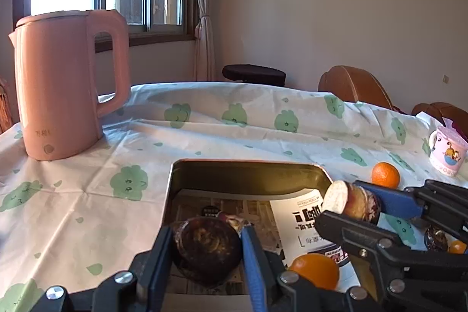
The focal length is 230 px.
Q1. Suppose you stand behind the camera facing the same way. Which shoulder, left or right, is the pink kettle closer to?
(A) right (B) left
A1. (B) left

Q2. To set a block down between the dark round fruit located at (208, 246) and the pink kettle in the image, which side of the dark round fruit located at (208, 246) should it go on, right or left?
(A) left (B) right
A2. (A) left

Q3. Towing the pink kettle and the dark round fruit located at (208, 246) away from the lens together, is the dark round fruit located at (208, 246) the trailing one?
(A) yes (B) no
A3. (A) yes

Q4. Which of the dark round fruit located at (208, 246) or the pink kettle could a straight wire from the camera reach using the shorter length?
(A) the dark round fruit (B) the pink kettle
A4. (A) the dark round fruit

